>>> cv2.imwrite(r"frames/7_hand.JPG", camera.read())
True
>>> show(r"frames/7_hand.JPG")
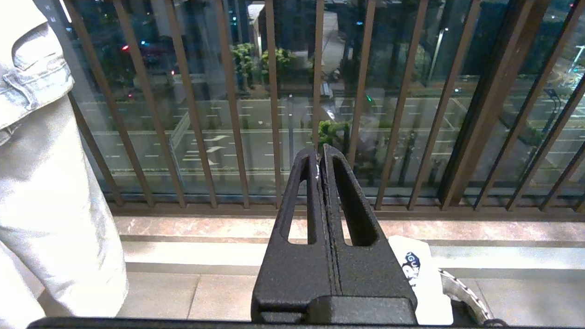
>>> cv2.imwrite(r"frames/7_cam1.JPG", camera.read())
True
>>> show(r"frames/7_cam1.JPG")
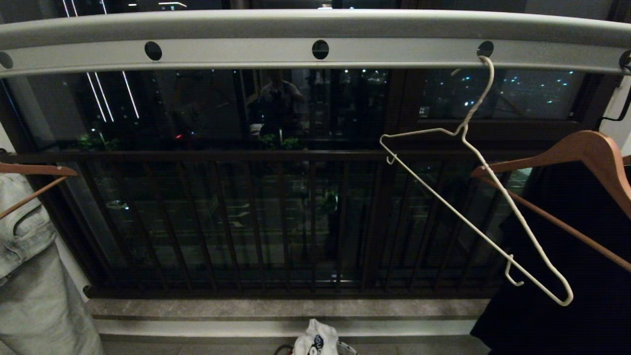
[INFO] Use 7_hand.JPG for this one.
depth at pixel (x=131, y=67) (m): 0.867
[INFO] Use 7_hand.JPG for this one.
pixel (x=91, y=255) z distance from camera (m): 0.657
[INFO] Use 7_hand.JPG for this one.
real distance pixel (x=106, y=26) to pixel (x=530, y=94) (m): 1.219
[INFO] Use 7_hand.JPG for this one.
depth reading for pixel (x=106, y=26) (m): 0.797
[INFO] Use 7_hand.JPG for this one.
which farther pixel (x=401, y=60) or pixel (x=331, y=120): pixel (x=331, y=120)
